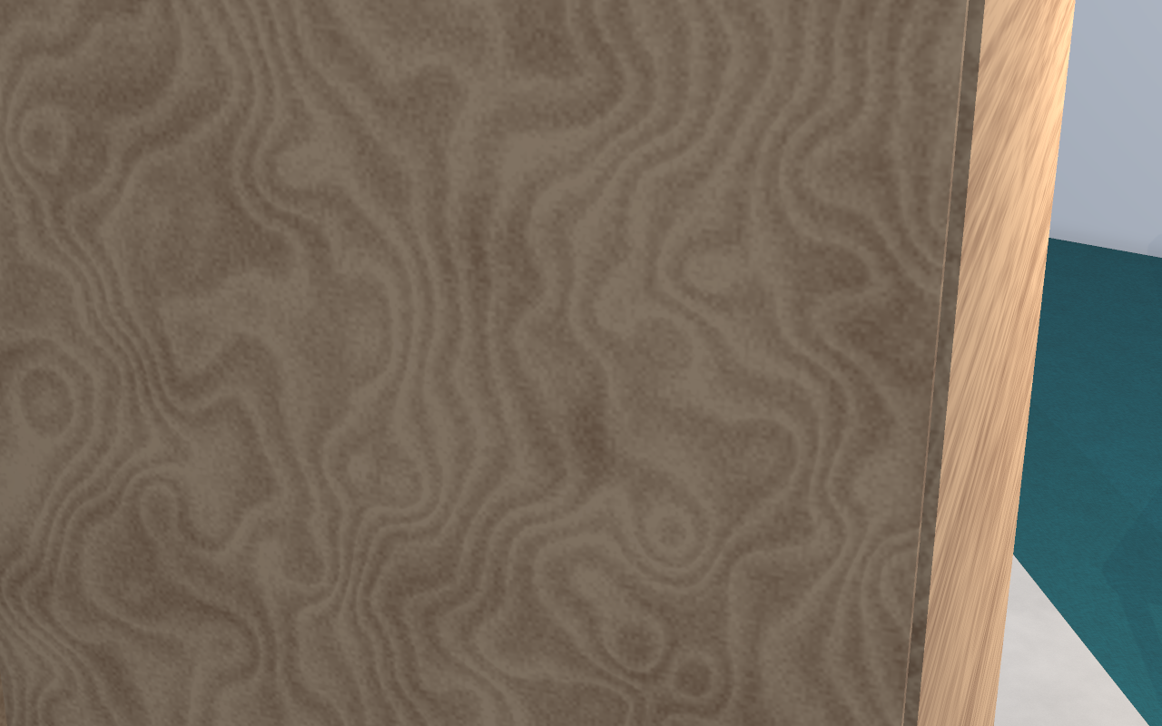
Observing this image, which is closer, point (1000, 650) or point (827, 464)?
point (827, 464)

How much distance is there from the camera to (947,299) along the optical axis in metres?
0.431

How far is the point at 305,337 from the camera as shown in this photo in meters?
0.484

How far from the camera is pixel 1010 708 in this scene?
109.8 cm

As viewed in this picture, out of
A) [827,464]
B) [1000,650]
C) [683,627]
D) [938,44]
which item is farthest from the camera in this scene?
[1000,650]

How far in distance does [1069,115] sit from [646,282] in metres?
3.808

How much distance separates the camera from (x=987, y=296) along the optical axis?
20.56 inches

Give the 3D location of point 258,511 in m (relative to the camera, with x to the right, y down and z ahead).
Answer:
(-0.089, 0.041, 0.509)

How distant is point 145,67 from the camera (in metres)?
0.469

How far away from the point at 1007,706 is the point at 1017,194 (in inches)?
22.87

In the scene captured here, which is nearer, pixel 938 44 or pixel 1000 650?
pixel 938 44

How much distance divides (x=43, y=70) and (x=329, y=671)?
0.182 meters

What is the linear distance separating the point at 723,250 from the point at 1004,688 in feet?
2.460

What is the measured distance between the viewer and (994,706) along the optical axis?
929 mm

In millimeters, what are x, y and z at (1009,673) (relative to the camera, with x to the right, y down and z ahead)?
(263, 191, 1134)

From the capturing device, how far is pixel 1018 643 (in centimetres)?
116.7

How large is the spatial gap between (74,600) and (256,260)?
131 millimetres

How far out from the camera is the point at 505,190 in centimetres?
45.1

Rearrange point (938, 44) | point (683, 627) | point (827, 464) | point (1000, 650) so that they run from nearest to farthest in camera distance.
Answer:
1. point (938, 44)
2. point (827, 464)
3. point (683, 627)
4. point (1000, 650)

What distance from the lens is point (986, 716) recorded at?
2.802ft

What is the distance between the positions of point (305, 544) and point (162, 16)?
0.483 ft

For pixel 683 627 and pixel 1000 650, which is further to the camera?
pixel 1000 650

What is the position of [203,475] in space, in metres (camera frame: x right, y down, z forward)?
(-0.104, 0.031, 0.510)
